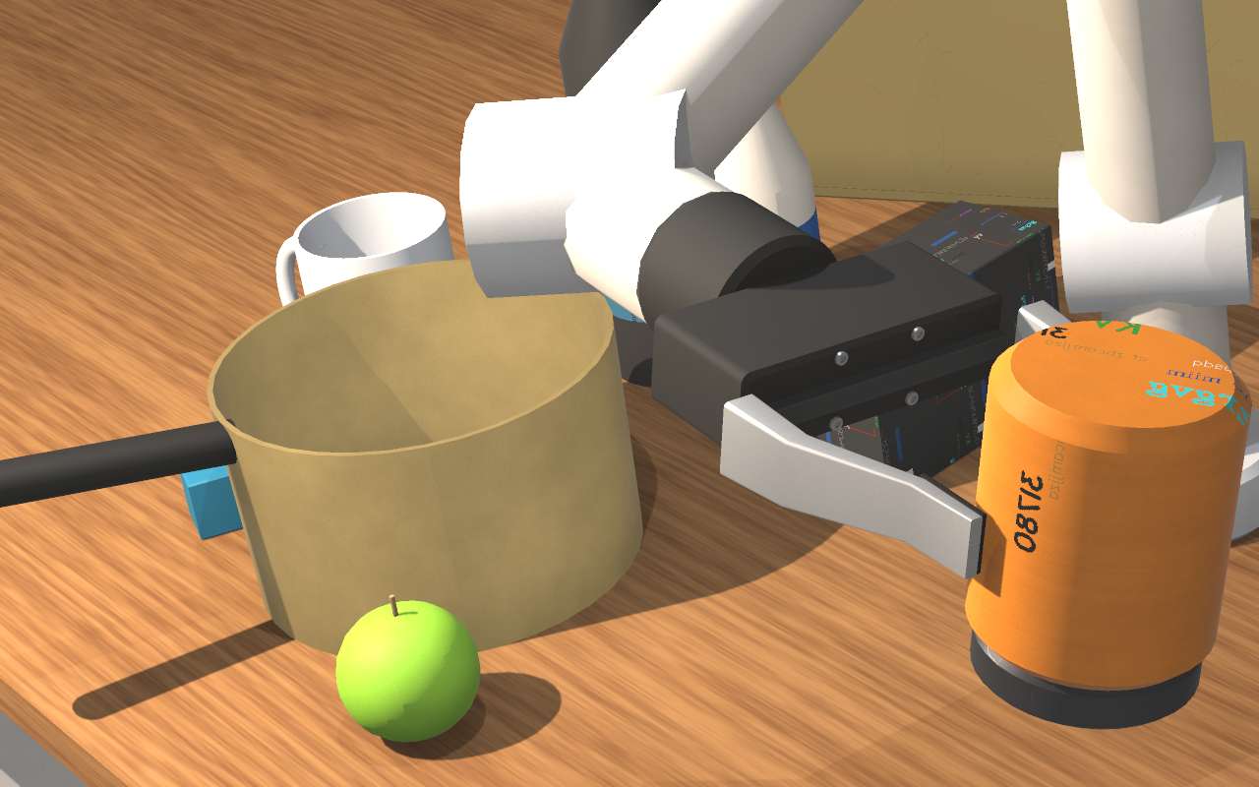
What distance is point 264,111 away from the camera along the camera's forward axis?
7.064ft

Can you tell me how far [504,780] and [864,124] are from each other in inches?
22.87

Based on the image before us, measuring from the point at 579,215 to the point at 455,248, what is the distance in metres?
0.746

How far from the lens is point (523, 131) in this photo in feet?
3.888

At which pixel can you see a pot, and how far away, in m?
(415, 513), 1.462 m

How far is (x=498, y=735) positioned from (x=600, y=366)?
184 mm

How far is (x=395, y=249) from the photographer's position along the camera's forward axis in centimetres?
165.2

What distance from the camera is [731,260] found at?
1.111m

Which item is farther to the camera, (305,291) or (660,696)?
(305,291)

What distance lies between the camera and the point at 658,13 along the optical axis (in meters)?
1.209

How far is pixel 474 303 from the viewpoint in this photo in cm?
162.6

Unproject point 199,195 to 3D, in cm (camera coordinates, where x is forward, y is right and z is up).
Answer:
(204.2, -27.8, 12.8)

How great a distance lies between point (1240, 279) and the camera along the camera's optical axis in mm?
1423

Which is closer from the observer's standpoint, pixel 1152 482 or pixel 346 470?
pixel 1152 482

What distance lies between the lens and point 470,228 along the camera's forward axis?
1.184 m

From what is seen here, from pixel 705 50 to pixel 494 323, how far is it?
455 millimetres

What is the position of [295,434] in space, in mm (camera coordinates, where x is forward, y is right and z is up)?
(1621, -171, -21)

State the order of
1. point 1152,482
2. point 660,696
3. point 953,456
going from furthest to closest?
1. point 953,456
2. point 660,696
3. point 1152,482
